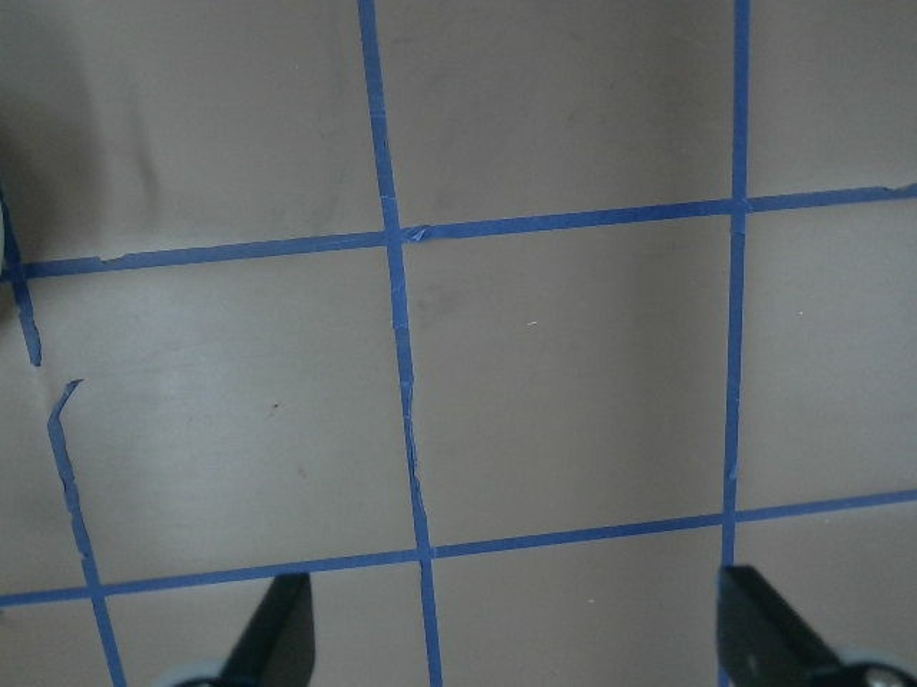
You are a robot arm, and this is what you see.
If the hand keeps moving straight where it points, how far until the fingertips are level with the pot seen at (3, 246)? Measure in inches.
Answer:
About 10.6in
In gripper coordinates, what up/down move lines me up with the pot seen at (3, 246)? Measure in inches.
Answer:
Up: 3.7in
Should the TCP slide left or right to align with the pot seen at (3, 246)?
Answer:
Left
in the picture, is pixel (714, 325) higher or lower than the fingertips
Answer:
Higher
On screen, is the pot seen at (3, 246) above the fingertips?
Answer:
Yes
